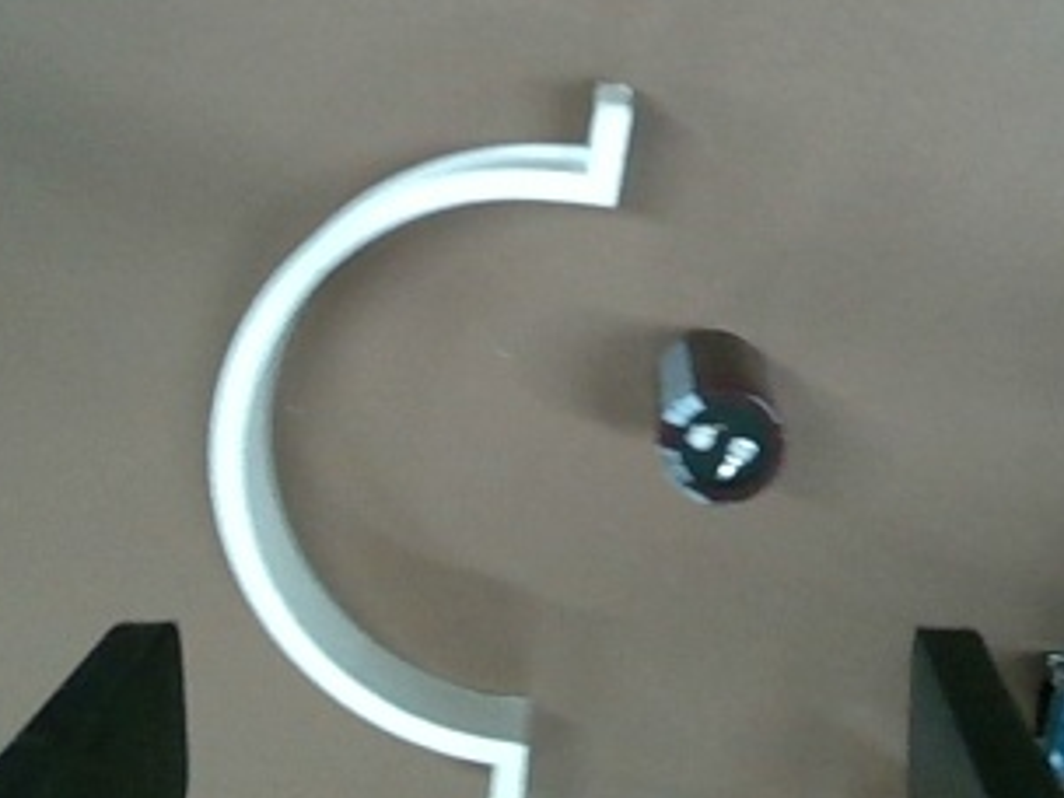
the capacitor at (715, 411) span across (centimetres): 2.7
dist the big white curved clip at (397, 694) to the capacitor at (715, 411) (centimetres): 12.5
